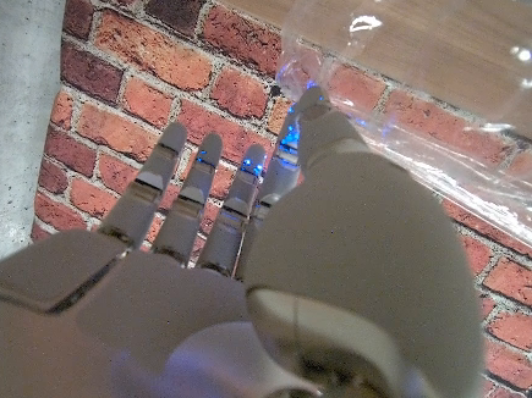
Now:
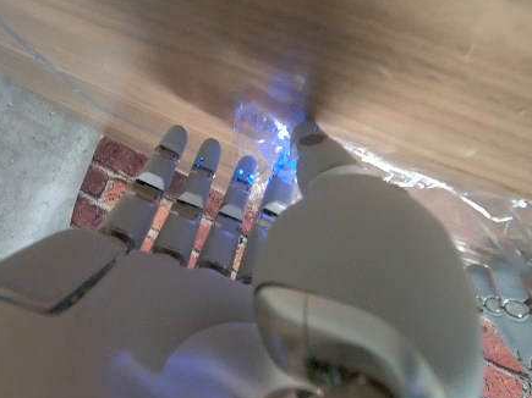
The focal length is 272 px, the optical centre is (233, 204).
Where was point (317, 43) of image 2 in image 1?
out of view
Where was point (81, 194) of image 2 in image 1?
[64, 38]
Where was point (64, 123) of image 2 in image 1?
out of view
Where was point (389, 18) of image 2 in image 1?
out of view
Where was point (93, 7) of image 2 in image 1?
out of view
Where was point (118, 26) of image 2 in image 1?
out of view
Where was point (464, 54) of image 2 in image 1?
out of view
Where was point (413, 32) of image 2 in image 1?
out of view
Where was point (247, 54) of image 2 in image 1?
out of view
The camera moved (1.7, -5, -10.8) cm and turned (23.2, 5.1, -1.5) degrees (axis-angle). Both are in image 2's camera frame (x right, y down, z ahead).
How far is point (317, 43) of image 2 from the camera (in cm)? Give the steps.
Same point in image 1: out of view, so can't triangulate
Depth ≈ 9.0 cm
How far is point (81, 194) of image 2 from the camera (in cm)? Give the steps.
Same point in image 1: (64, 38)
Lens distortion: small, but non-square pixels can throw off triangulation
Depth ≈ 59.6 cm
